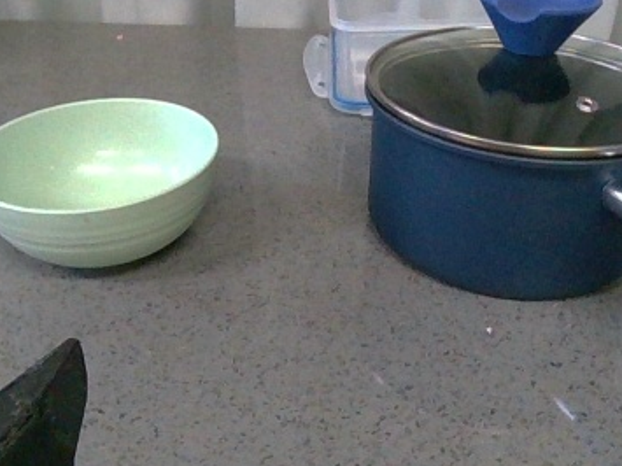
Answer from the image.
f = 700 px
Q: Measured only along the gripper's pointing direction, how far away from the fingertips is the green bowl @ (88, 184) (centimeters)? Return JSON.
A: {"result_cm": 30.2}
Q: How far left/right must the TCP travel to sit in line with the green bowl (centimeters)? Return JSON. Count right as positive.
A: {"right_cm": -14.1}
